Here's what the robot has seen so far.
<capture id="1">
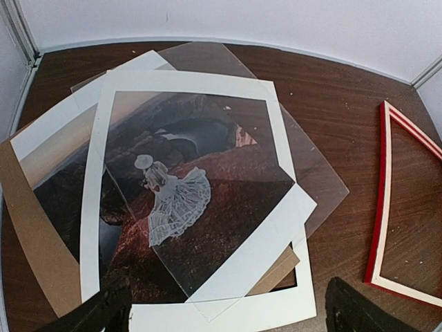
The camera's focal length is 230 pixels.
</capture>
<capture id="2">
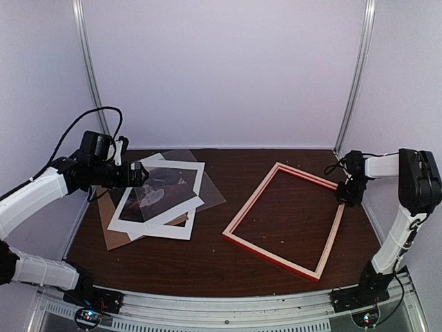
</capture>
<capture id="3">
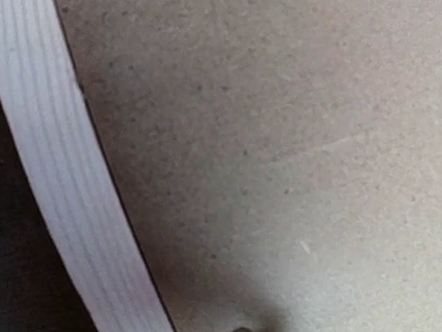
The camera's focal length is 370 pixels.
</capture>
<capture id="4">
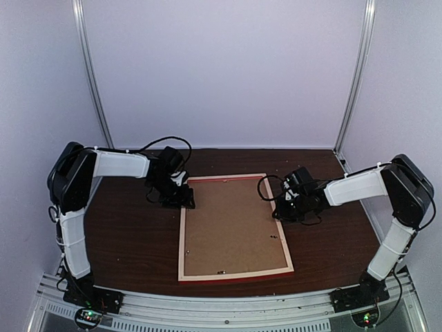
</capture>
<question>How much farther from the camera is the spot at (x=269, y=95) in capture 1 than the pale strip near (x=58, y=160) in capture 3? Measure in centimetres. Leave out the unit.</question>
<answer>32.4</answer>
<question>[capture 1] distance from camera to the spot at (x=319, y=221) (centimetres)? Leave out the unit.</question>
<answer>32.7</answer>
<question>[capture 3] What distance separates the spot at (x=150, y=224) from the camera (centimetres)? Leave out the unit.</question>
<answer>9.7</answer>
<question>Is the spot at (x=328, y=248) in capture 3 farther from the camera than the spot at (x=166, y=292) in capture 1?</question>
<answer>Nope.</answer>
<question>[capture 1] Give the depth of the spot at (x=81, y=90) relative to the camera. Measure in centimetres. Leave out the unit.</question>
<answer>31.4</answer>
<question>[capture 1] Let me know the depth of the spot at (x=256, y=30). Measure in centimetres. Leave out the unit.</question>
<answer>44.2</answer>
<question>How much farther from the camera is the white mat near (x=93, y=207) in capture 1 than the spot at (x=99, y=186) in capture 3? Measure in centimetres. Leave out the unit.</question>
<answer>18.1</answer>
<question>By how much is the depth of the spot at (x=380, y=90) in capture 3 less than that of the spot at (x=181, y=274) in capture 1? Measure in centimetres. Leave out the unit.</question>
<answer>13.9</answer>
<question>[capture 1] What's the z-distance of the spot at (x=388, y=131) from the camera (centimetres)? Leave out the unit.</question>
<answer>44.4</answer>
